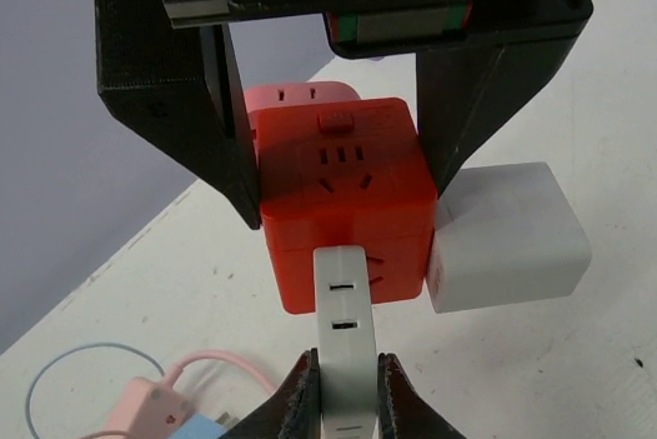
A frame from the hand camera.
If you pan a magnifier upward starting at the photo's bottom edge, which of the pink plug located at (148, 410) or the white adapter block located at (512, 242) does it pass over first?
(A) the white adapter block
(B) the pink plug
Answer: B
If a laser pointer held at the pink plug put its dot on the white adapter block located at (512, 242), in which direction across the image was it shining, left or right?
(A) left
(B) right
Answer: B
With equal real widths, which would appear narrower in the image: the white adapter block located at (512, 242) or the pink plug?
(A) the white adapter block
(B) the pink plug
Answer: B
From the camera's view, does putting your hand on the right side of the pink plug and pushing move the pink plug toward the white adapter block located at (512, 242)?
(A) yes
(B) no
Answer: B
